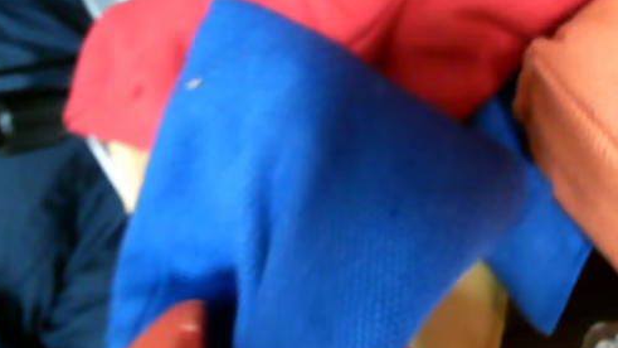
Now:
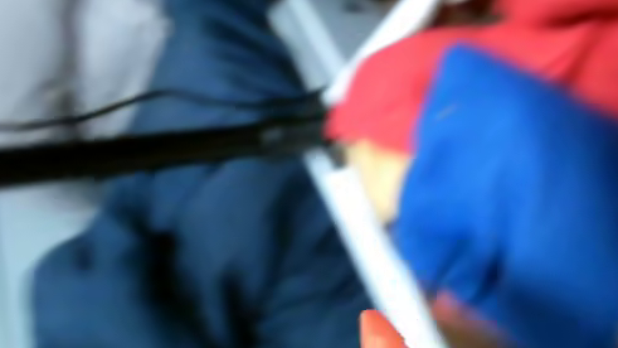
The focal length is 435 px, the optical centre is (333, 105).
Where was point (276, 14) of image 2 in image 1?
out of view
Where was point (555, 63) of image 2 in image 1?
[364, 32]
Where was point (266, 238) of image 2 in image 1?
[41, 237]
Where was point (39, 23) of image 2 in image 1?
out of view
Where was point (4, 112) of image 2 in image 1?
out of view
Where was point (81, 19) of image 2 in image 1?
out of view
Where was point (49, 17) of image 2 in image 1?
out of view
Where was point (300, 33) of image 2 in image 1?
out of view
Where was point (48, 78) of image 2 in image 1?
out of view
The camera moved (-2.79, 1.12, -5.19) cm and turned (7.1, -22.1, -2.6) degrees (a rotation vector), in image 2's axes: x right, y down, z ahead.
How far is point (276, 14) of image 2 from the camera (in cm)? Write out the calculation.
Match in image 1: out of view, so can't triangulate
Depth ≈ 95.7 cm
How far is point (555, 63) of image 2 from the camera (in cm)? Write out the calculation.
Match in image 1: (364, 32)
Lens distortion: small
Corrected for the turn = (364, 32) rotated by (-7.1, 22.1, 2.6) degrees = (548, 88)
Shift in y = 88 - 63 = 25 px
Pixels from centre = 88 - 105 = -17 px
Depth = (focal length · move down - pixels from centre · move ahead) / shift = (435 · 1.12 - (-17) · (-5.19)) / 25 = (487.2 - 88.23) / 25 = 398.97 / 25 = 16.0 cm
